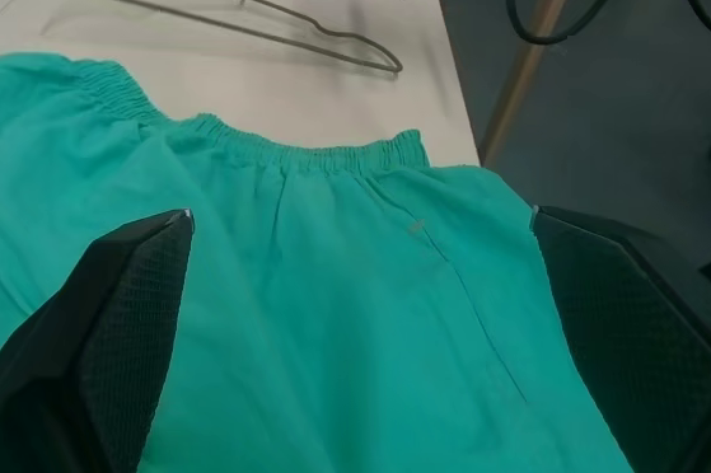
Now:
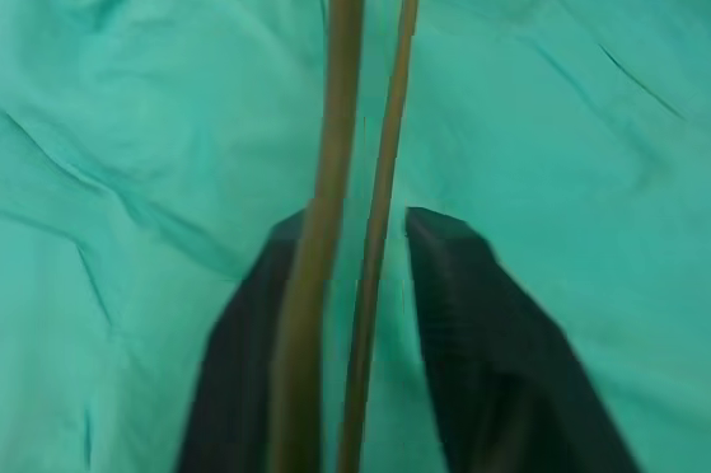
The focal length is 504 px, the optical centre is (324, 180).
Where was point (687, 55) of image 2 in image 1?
[536, 341]
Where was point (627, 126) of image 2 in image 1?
[481, 389]
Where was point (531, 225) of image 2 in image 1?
[389, 457]
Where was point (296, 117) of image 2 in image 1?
[226, 311]
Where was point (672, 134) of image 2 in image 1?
[512, 405]
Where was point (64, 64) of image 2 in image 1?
[45, 200]
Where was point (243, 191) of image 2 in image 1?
hidden
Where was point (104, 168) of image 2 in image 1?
hidden
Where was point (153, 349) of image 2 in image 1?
out of view
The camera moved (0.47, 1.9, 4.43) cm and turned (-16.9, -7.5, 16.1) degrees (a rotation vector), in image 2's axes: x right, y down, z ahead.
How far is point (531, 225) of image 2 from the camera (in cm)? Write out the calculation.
In image 1: (389, 457)
Lens distortion: small
With the camera's turn undone = (389, 457) rotated by (16.9, 7.5, -16.1) degrees = (497, 259)
Shift in x = 497 − 531 = -34 px
Pixels from centre = 497 − 324 = 173 px
Depth = (focal length × move right − pixels from centre × move ahead) / shift = (504 × 0.47 − 173 × 4.43) / (-34) = (236.88 − 766.39) / (-34) = -529.51 / (-34) = 15.6 cm
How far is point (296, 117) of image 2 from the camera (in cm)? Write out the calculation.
In image 1: (226, 311)
Lens distortion: small
With the camera's turn undone = (226, 311) rotated by (16.9, 7.5, -16.1) degrees = (313, 172)
Shift in y = 172 − 117 = 55 px
Pixels from centre = 172 − 180 = -8 px
Depth = (focal length × move down − pixels from centre × move ahead) / shift = (504 × 1.9 − (-8) × 4.43) / 55 = (957.6 − (-35.44)) / 55 = 993.04 / 55 = 18.1 cm
